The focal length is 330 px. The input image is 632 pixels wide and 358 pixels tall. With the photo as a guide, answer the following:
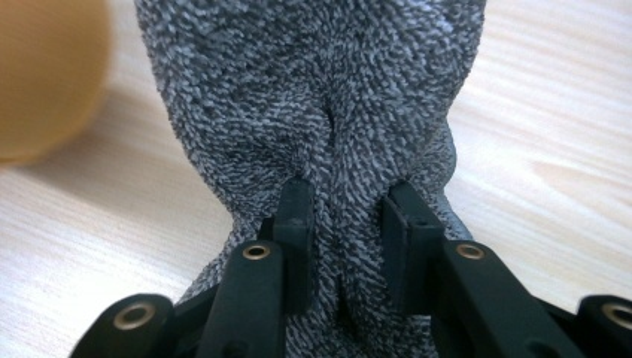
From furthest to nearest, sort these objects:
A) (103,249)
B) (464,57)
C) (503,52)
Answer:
1. (503,52)
2. (103,249)
3. (464,57)

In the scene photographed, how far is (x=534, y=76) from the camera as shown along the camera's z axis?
0.187m

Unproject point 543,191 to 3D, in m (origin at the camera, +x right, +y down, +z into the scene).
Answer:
(0.117, 0.007, 0.165)

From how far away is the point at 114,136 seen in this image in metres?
0.162

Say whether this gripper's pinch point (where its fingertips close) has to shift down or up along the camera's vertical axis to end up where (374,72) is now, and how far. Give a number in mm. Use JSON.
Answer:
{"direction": "up", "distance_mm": 32}

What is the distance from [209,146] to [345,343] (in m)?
0.067

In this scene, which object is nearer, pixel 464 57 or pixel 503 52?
pixel 464 57

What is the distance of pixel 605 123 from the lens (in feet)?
0.590

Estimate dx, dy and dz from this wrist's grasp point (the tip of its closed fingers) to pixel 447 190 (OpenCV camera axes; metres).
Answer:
(0.058, -0.001, 0.050)

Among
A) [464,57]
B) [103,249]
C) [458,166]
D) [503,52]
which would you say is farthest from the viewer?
[503,52]

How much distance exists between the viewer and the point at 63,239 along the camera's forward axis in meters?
0.146

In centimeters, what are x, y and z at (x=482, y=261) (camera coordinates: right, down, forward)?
(3.3, 1.7, 6.5)

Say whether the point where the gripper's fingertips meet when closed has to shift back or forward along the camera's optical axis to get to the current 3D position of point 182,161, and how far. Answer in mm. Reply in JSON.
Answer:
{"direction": "forward", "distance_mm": 47}

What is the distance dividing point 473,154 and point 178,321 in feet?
0.519

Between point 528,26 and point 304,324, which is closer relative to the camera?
point 304,324

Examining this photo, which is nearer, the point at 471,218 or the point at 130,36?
the point at 471,218

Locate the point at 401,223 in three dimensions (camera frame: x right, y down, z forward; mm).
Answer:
(20, 10, 73)

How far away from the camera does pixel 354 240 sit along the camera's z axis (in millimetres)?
87

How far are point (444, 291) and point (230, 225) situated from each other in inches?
4.24

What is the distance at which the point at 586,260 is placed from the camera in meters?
0.155

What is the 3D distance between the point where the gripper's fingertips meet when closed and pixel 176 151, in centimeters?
9.4

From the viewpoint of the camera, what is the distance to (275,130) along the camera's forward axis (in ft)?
0.278

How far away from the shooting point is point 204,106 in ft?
0.260

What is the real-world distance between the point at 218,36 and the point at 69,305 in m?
0.137

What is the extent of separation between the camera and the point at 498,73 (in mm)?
186

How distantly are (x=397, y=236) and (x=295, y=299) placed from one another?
2.7cm

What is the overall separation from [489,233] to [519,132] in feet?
0.200
